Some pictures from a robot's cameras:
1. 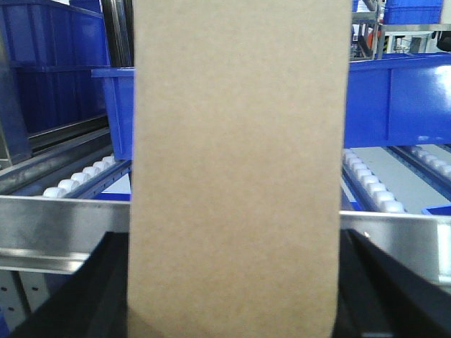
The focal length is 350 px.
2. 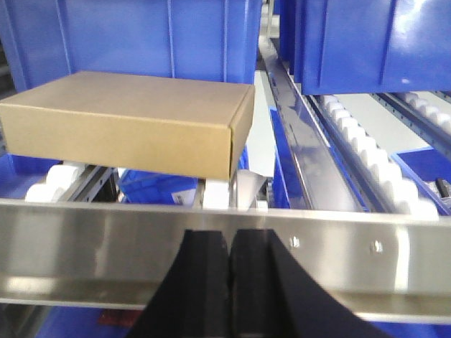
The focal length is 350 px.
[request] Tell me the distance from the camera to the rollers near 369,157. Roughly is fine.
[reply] 16 inches
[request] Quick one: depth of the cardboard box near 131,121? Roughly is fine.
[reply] 12 inches
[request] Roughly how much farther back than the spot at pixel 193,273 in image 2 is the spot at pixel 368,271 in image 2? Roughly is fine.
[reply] 7 inches
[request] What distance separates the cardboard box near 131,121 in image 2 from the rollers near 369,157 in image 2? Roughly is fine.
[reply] 10 inches
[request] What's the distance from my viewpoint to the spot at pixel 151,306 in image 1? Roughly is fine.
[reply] 3 inches
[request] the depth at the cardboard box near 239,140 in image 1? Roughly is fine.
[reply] 3 inches
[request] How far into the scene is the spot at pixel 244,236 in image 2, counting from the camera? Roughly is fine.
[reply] 4 inches
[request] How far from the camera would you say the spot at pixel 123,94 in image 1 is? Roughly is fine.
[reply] 25 inches
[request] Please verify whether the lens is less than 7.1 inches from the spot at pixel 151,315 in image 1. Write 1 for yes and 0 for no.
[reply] 1
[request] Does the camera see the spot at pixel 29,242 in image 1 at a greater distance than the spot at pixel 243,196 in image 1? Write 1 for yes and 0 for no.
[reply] 1
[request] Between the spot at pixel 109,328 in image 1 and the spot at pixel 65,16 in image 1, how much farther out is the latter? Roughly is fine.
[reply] 33 inches
